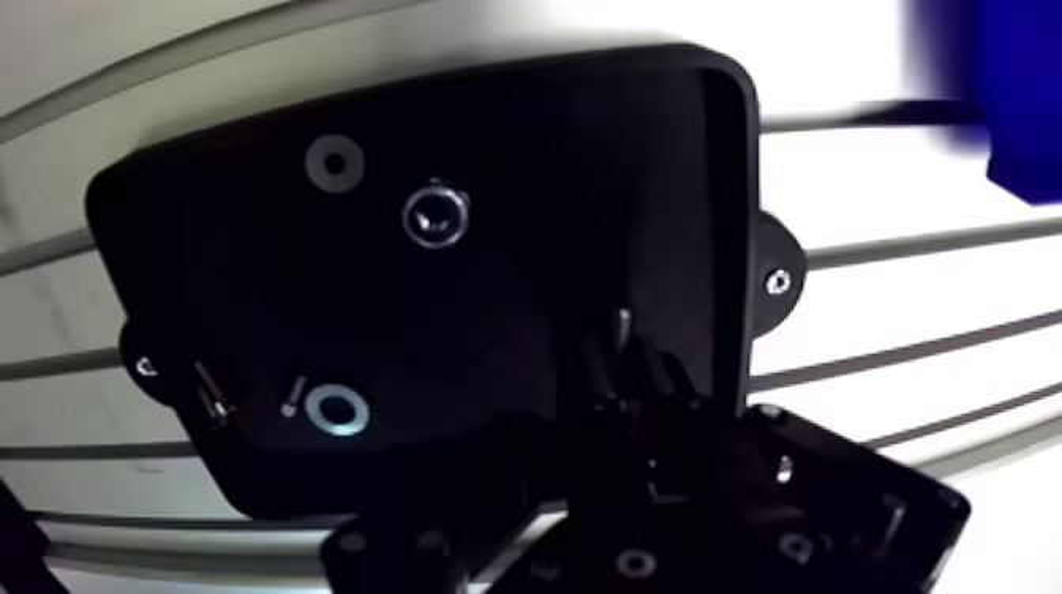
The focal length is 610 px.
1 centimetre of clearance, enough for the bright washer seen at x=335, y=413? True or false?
False.

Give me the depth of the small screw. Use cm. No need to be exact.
20 centimetres.

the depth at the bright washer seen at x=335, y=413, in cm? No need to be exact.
21 centimetres.

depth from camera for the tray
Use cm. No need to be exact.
17 centimetres.

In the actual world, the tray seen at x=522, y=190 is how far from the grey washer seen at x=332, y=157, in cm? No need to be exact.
5 centimetres.

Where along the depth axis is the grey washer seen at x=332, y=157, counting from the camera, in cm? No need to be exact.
16 centimetres.

